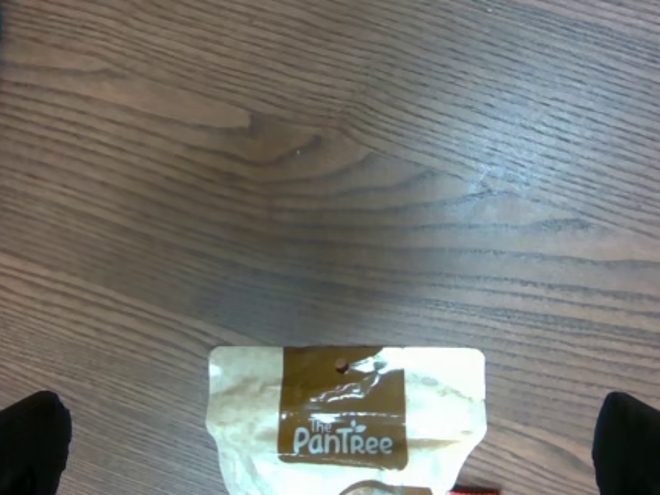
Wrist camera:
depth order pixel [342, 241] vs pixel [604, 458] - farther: Pixel [342, 241].
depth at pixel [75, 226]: 11.3 inches.
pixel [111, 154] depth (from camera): 11.0 inches.
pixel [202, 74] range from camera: 10.5 inches.
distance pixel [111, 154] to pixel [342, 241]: 5.5 inches.
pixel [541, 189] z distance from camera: 10.3 inches.
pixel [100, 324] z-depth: 11.7 inches.
